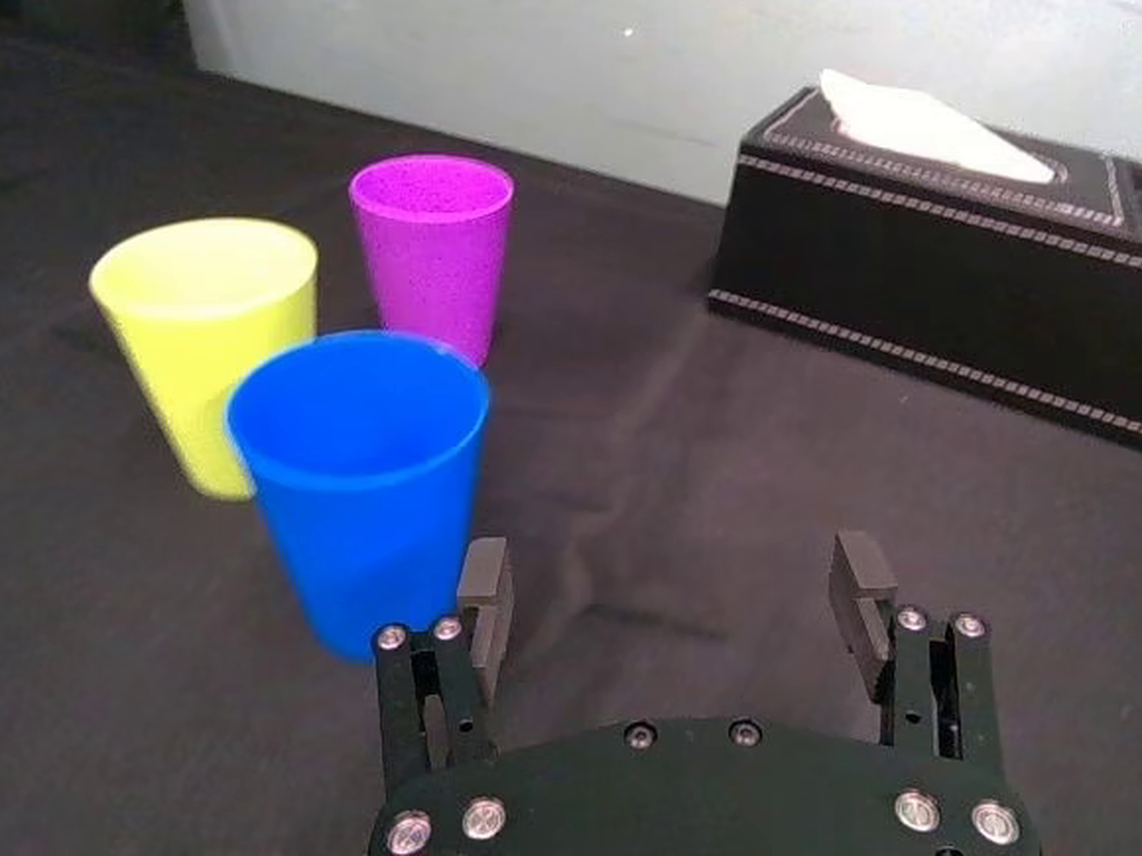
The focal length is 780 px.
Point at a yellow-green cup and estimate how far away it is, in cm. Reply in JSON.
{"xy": [156, 280], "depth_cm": 25.5}
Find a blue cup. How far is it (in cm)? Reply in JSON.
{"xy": [359, 428], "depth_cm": 23.5}
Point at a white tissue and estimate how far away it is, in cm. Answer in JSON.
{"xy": [896, 119], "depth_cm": 37.7}
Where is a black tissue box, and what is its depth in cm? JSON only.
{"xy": [1076, 300], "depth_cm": 33.3}
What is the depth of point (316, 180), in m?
0.504
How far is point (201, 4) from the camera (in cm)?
98.3
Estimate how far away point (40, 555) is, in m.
0.245
